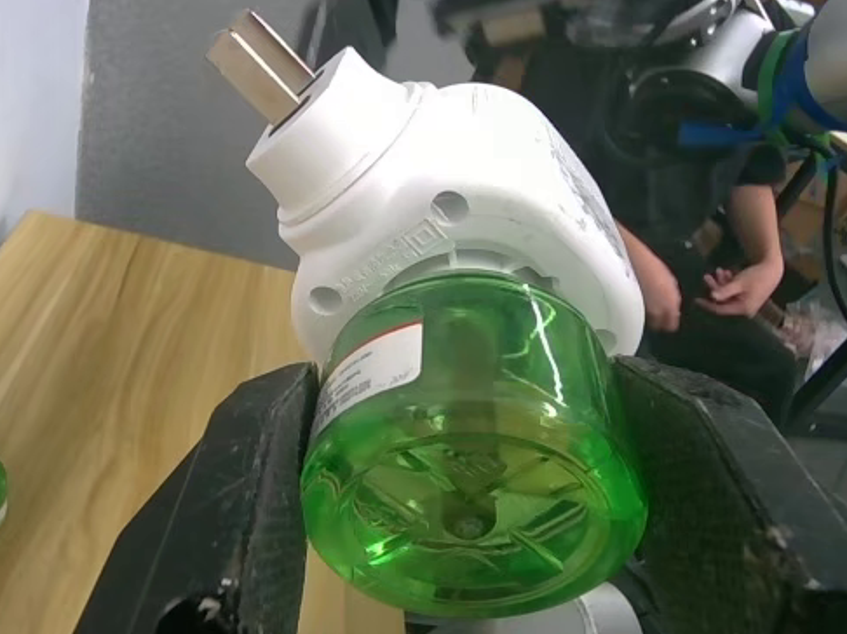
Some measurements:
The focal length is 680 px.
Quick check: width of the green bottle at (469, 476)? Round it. 0.04m.
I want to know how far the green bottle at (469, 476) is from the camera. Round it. 0.08m.
